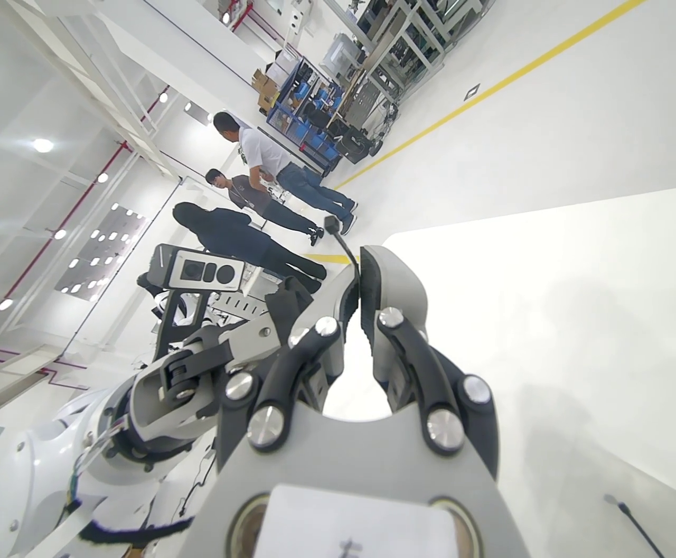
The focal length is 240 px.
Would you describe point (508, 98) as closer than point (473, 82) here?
Yes

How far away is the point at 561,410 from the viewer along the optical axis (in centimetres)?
21.6

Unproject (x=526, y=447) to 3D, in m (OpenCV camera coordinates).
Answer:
(0.158, 0.176, 0.221)

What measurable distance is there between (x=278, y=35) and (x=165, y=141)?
12.859 feet

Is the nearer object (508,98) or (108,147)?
(508,98)

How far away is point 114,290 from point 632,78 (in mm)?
8097

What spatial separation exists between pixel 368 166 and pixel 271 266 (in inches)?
82.91

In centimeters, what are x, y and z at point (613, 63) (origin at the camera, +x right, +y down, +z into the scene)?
(123.7, -95.7, 112.7)

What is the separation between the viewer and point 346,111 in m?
3.995

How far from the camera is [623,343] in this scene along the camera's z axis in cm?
20.6

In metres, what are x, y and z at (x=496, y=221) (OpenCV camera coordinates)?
(0.222, -0.064, 0.376)

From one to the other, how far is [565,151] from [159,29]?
6034 millimetres

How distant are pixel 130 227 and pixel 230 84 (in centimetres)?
431.8

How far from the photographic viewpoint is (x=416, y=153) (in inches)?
95.46

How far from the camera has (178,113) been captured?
605.6 cm

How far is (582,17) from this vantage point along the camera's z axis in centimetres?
142.7

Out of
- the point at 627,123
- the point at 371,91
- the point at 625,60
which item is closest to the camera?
the point at 627,123

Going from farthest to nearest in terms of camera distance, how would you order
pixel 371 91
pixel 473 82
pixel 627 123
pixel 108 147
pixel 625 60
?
pixel 108 147
pixel 371 91
pixel 473 82
pixel 625 60
pixel 627 123

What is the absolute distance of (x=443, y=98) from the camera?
2528mm

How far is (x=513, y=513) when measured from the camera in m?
0.207

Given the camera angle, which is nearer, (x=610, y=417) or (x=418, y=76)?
(x=610, y=417)

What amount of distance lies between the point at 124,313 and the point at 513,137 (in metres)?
7.637

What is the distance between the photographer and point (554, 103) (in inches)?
51.30
